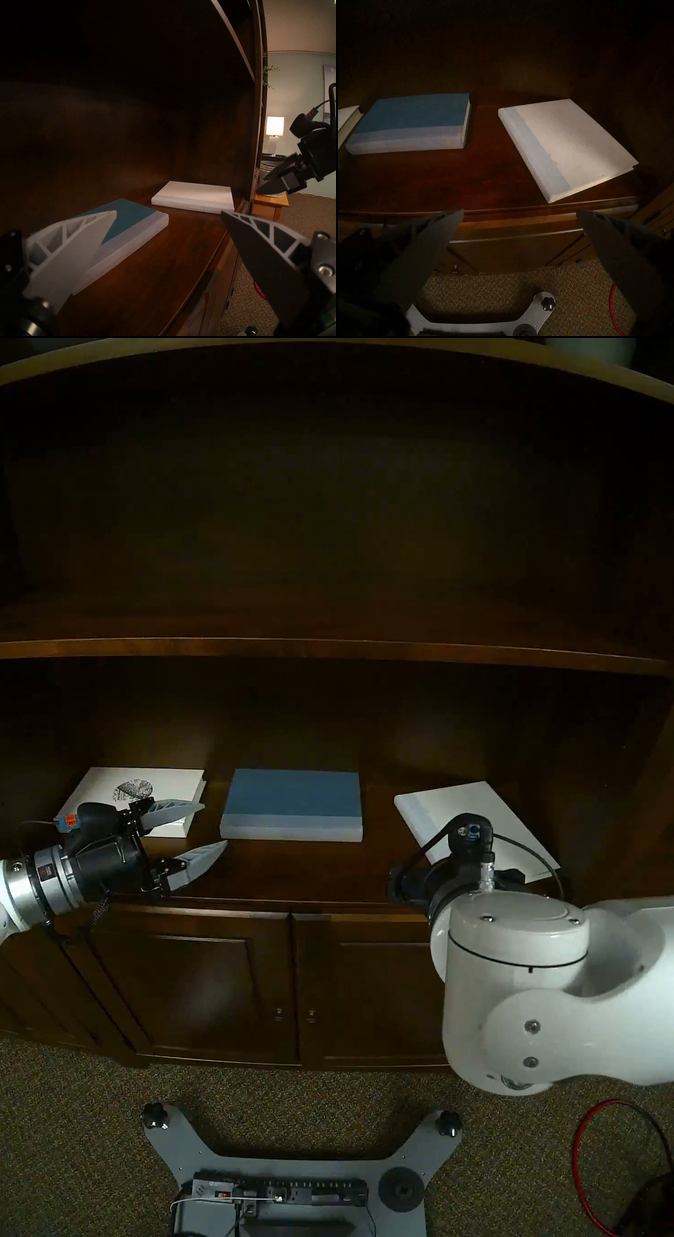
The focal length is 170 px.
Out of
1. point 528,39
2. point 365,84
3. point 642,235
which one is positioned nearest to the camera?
point 642,235

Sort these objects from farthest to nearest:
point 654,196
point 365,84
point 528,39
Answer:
point 365,84 → point 528,39 → point 654,196

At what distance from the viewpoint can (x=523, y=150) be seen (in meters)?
0.28

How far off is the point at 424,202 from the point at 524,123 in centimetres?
23.2

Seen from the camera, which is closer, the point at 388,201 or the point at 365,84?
the point at 388,201

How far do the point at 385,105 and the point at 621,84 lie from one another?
20.76 inches

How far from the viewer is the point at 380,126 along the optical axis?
1.016ft

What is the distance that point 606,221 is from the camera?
0.260 ft

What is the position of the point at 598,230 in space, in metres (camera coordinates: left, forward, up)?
(-0.049, 0.082, -0.034)

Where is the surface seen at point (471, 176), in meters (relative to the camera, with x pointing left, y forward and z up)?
(0.057, 0.273, -0.015)

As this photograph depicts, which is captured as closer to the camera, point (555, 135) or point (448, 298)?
point (555, 135)

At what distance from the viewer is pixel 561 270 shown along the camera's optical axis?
2.691 feet

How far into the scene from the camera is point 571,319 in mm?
663

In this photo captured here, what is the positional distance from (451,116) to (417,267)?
0.30 metres

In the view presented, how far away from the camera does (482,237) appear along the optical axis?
0.892 feet

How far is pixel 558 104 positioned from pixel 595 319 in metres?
1.01

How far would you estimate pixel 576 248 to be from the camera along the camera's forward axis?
43.7cm

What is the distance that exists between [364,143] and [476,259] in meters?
0.37

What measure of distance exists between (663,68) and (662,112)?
71 millimetres

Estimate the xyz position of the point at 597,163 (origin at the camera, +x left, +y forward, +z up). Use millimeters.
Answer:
(-155, 263, 8)

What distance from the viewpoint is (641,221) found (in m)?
0.30

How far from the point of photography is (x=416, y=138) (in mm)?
288

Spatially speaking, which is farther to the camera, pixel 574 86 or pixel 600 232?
pixel 574 86
